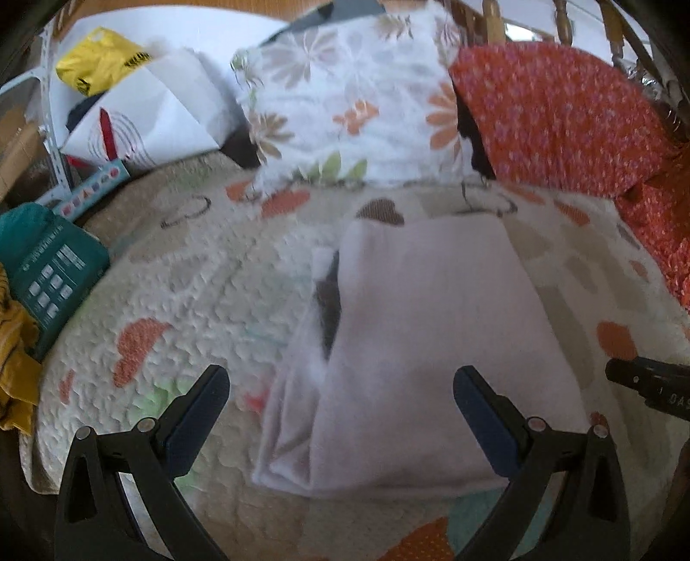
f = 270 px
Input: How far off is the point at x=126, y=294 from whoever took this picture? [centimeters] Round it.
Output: Roughly 28 centimeters from the viewpoint.
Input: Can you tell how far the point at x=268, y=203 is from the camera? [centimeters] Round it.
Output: It's about 42 centimeters away.
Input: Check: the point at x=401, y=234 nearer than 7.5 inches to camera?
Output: No
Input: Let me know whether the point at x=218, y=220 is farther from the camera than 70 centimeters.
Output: No
